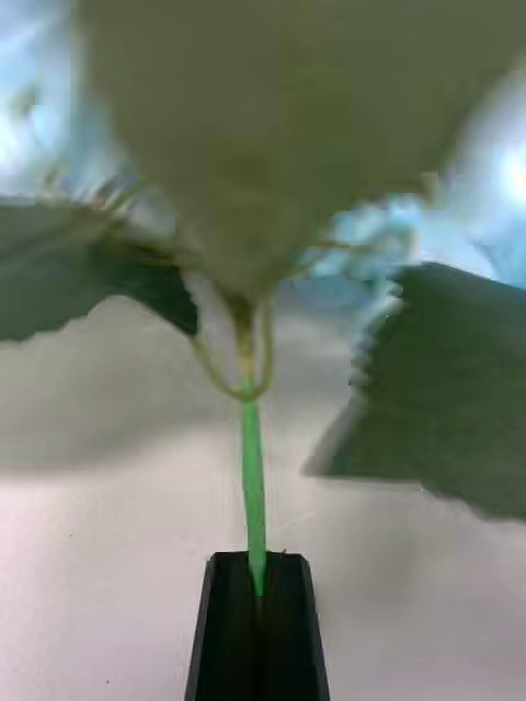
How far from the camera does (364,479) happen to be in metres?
0.133

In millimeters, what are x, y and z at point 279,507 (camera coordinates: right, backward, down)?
(6, -126, 46)

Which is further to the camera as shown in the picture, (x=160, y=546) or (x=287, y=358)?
(x=287, y=358)

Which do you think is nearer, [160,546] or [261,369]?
[160,546]

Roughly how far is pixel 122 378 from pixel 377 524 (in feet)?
0.292

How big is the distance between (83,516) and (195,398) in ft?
0.145

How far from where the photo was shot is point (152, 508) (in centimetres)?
11.9

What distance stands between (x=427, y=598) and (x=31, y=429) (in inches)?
4.91

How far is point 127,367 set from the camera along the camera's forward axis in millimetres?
130

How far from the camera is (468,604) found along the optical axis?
128 millimetres

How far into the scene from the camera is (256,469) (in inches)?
5.05

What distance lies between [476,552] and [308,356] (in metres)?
0.081

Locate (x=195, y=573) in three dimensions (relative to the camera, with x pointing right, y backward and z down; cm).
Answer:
(-1.8, -11.5, 6.0)

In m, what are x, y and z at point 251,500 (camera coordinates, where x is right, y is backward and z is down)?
(-0.003, -0.125, 0.043)

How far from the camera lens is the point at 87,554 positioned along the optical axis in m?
0.112

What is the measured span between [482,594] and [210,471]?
0.091 m

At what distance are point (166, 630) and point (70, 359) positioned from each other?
0.079m

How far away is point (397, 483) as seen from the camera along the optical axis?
0.432 feet

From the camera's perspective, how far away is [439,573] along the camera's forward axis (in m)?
0.129

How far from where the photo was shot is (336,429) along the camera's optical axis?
135 millimetres
